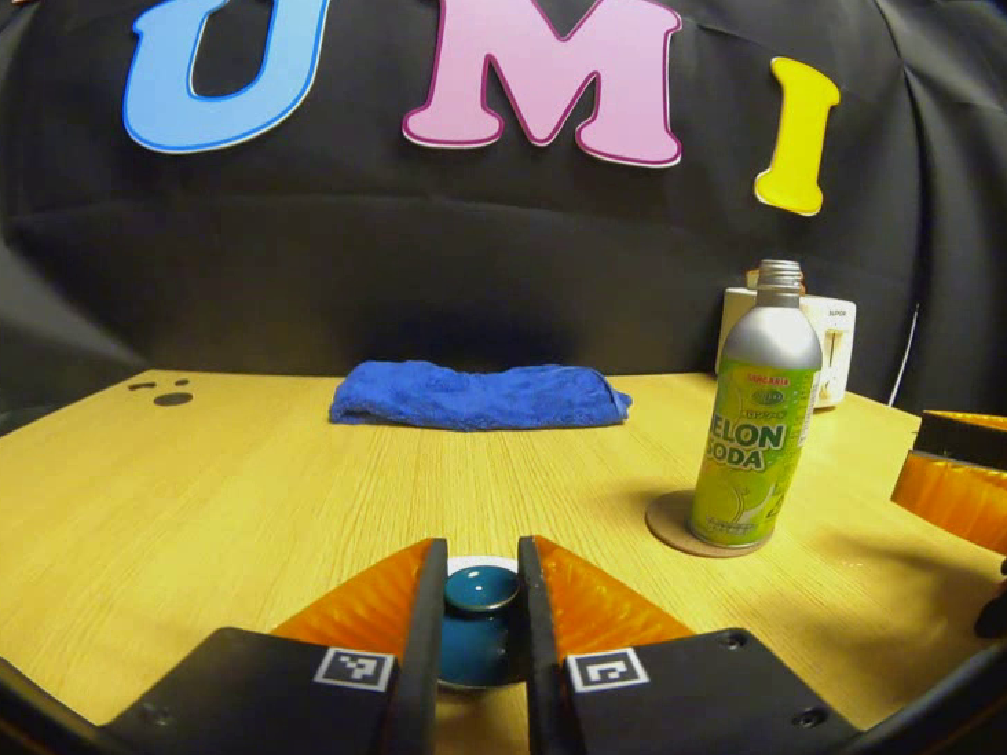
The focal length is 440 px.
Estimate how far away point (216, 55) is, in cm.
36.6
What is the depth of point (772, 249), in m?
0.54
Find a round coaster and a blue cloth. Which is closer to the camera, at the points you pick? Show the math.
Round coaster: pixel (666, 516), depth: about 25.5 cm
Blue cloth: pixel (409, 392), depth: about 46.5 cm
Depths: 25.5 < 46.5
Closer to the camera: round coaster
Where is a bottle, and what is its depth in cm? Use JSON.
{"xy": [769, 362], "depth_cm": 18.7}
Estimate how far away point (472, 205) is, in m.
0.49
